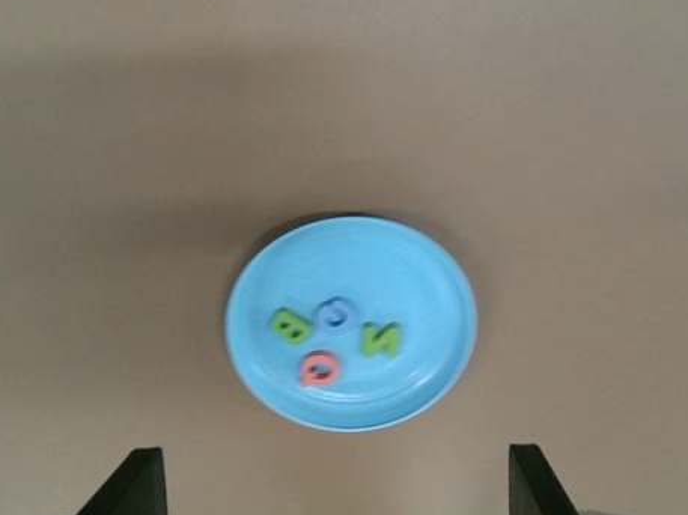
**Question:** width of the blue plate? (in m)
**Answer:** approx. 0.199 metres

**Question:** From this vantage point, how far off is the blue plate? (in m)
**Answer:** approx. 0.479 metres

